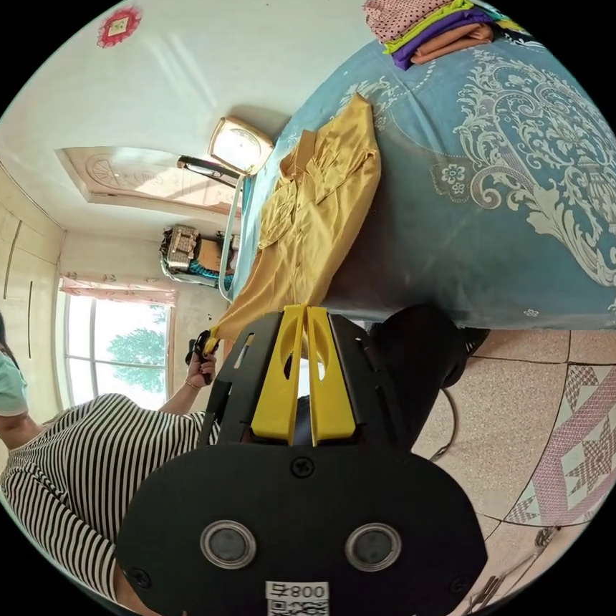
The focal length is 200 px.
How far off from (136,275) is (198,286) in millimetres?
982

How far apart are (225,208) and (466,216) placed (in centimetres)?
224.0

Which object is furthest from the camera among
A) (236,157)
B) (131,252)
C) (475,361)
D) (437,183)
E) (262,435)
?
(131,252)

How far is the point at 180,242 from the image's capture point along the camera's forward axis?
1.993 meters

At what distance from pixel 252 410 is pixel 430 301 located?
0.271m

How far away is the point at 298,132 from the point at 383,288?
0.801 meters

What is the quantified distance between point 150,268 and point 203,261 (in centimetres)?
96.5

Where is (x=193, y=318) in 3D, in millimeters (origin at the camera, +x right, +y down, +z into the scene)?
(-1766, 154, 2776)

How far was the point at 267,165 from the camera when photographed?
0.925 metres

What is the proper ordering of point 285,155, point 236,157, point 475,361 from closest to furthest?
point 475,361 < point 285,155 < point 236,157

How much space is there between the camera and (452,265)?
205 mm

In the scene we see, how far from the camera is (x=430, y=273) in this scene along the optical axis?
0.234 m

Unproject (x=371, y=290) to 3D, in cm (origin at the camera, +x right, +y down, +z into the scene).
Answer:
(10.6, -2.9, 32.7)

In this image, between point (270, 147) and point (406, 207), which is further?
point (270, 147)

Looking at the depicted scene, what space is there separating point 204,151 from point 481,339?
173.3 cm

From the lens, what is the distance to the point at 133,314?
2.323m

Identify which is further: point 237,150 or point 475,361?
point 237,150

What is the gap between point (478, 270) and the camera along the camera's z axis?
0.578 feet

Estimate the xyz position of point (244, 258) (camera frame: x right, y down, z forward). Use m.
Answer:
(-0.328, -0.255, 0.991)

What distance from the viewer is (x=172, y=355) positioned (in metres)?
2.626

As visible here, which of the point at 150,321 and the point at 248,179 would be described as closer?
the point at 248,179

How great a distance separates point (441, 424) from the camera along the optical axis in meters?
0.569

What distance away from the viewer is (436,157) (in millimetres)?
215
